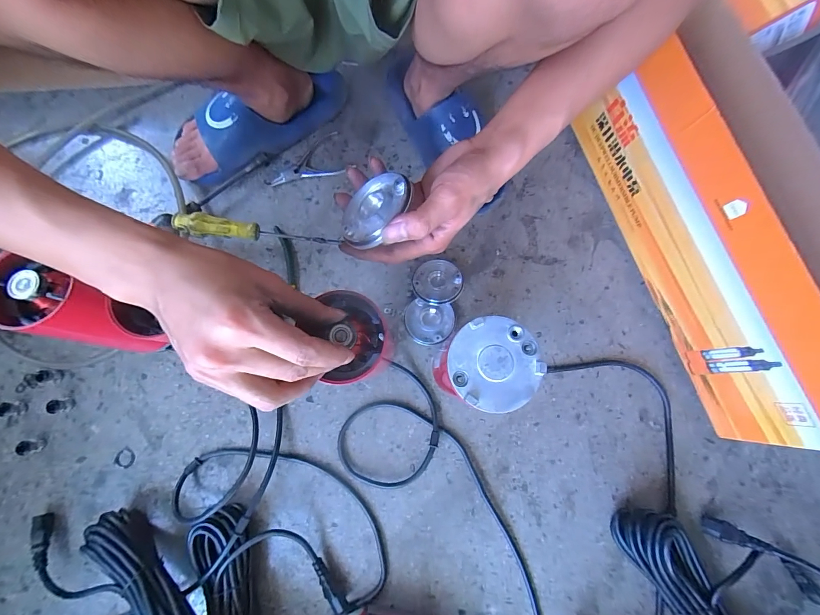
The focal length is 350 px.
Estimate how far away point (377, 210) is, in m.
0.302
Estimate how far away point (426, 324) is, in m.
0.504
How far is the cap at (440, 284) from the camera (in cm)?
52.2
